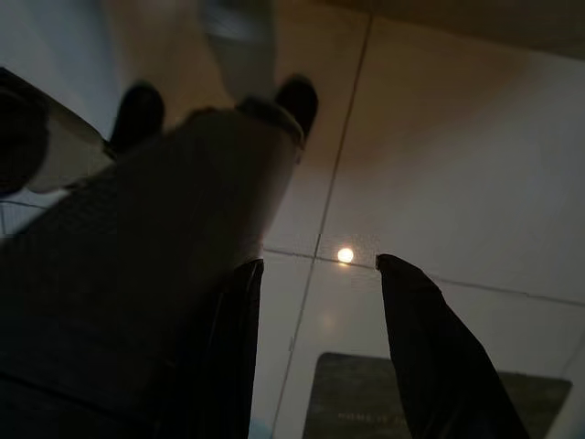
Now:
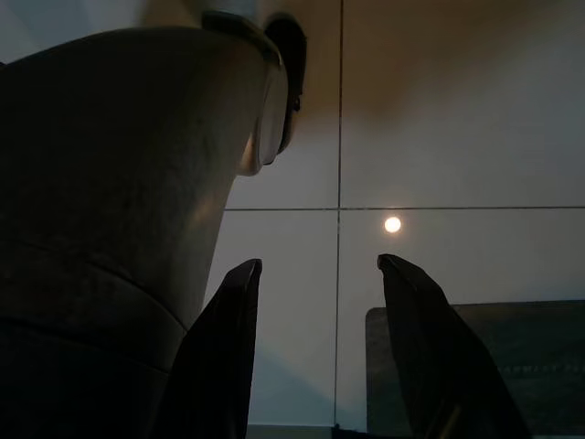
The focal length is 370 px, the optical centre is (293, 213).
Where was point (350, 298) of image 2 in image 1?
[307, 340]
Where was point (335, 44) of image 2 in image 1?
[343, 113]
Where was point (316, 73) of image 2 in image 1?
[320, 134]
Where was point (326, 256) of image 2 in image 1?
[293, 298]
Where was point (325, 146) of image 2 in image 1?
[314, 200]
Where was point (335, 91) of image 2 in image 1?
[333, 153]
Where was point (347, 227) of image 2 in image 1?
[318, 275]
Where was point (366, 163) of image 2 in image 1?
[348, 222]
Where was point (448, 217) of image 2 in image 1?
hidden
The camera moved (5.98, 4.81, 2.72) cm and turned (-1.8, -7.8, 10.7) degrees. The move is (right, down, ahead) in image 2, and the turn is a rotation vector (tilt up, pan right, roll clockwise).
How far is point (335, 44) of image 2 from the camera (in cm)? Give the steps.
Match in image 1: (343, 113)
Lens distortion: small
With the camera's turn undone = (343, 113) rotated by (1.8, 7.8, -10.7) degrees = (375, 85)
Shift in y = 85 − 44 = 41 px
Pixels from centre = 85 − 213 = -128 px
Depth = (focal length × move down − pixels from centre × move ahead) ÷ shift = (370 × 4.81 − (-128) × 2.72) ÷ 41 = (1779.7 − (-348.16)) ÷ 41 = 2127.86 ÷ 41 = 51.9 cm
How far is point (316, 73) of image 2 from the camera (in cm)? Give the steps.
Match in image 1: (320, 134)
Lens distortion: small
With the camera's turn undone = (320, 134) rotated by (1.8, 7.8, -10.7) degrees = (355, 112)
Shift in x = 355 − 316 = 39 px
Pixels from centre = 355 − 293 = 62 px
Depth = (focal length × move right − pixels from centre × move ahead) ÷ shift = (370 × 5.98 − 62 × 2.72) ÷ 39 = (2212.6 − 168.64) ÷ 39 = 2043.96 ÷ 39 = 52.4 cm
